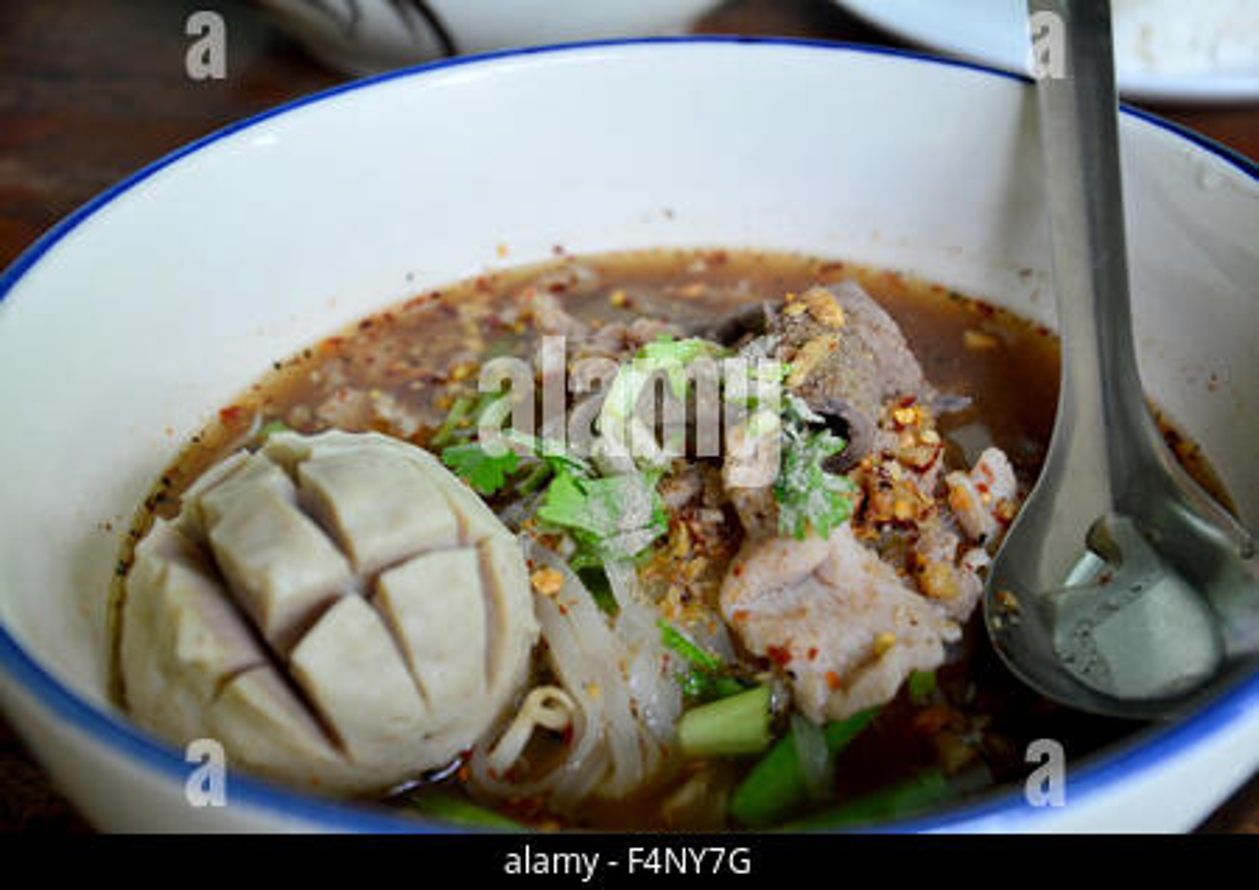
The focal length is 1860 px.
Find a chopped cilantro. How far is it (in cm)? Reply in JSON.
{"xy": [608, 510], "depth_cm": 26.2}
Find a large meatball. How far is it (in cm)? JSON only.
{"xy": [328, 614], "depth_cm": 22.6}
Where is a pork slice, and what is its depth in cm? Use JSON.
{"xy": [832, 619], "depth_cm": 25.5}
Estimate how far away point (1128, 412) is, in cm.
27.4
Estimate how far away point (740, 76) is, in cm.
32.6
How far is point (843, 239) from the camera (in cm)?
33.6
